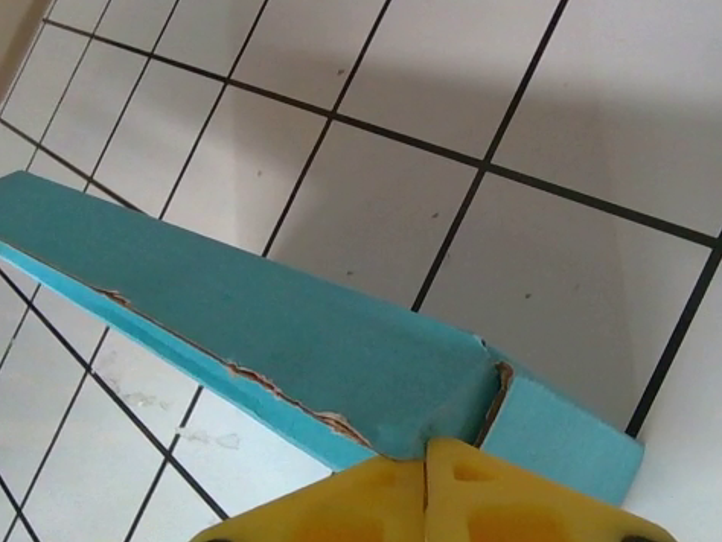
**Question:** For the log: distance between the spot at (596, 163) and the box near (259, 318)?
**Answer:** 6 inches

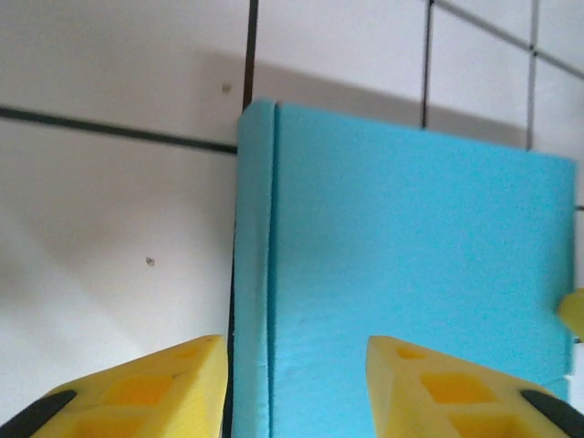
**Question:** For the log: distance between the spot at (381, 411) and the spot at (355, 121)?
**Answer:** 4 inches

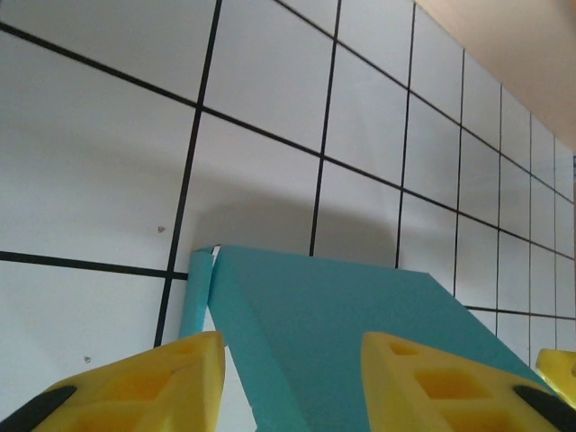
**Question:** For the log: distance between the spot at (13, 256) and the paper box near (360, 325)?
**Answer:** 7 inches

